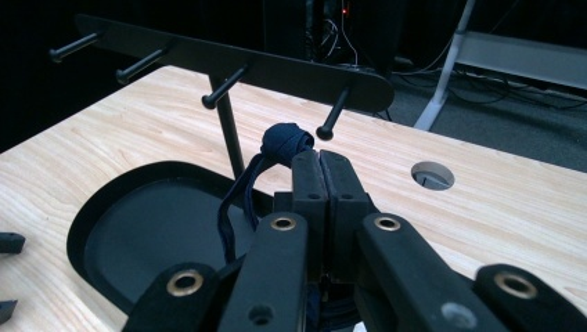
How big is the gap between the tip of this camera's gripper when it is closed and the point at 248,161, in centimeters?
29.1

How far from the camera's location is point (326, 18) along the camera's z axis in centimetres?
175.3

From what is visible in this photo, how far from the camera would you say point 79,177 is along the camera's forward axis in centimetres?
38.8

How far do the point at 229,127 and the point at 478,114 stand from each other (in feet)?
5.324

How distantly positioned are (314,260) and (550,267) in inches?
12.01

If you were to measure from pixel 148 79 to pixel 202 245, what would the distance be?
41.5 cm

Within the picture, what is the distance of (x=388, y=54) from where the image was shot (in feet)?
4.868

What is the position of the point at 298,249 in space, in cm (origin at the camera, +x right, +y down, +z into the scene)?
(0.1, 1.8, 6.4)

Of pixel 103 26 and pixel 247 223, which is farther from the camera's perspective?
pixel 247 223

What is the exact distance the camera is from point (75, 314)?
0.860 ft

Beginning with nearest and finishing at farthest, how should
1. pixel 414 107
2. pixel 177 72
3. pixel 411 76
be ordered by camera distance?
pixel 177 72
pixel 414 107
pixel 411 76

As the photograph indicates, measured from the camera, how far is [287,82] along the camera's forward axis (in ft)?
0.601

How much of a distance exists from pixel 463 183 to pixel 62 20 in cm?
110.2

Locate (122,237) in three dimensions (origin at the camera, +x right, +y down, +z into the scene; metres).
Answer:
(-0.180, 0.075, 0.317)

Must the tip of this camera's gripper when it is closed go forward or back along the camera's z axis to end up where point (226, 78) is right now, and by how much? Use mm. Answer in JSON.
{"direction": "forward", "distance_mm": 90}

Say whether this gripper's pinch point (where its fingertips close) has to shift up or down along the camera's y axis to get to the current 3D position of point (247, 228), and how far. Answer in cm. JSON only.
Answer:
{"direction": "down", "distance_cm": 5.7}

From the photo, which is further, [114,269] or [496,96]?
[496,96]

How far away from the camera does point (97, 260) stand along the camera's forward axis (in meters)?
0.299

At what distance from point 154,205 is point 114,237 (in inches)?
2.03

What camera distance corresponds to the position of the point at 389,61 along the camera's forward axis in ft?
4.900

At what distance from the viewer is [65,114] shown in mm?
943

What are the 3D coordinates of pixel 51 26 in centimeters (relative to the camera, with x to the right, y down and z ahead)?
(-68.2, -39.7, 84.6)

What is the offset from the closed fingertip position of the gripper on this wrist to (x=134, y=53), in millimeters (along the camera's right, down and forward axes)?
(-128, -94, 113)

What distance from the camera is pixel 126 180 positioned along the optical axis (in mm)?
350

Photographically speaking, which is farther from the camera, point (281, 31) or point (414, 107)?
point (414, 107)

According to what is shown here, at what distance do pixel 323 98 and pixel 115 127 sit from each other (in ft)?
1.350

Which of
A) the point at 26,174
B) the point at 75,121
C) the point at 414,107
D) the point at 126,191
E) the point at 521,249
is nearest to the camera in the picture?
the point at 521,249
